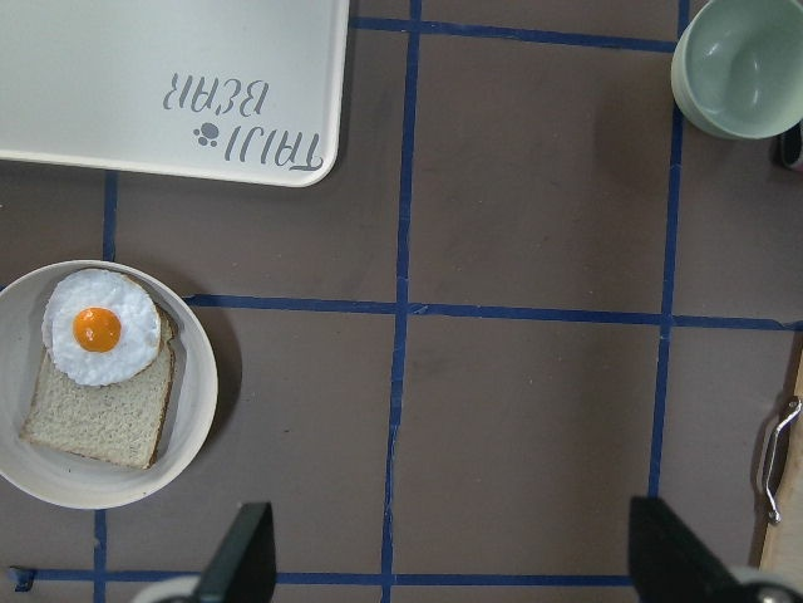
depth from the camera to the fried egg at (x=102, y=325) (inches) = 17.9
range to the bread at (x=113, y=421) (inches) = 18.6
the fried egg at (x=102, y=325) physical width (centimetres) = 9.2
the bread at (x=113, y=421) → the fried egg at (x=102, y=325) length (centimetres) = 8.0
